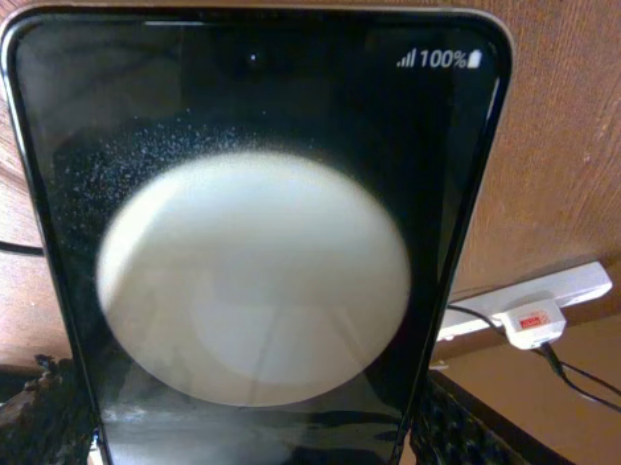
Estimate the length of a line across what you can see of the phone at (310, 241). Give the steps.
Actual span ≈ 6.9 cm
Edges: (44, 240), (462, 242)
Span in the image = sqrt((462 - 44)^2 + (242 - 240)^2) = 418 px
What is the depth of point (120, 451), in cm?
9.9
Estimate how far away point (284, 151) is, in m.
0.063
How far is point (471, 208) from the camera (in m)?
0.067
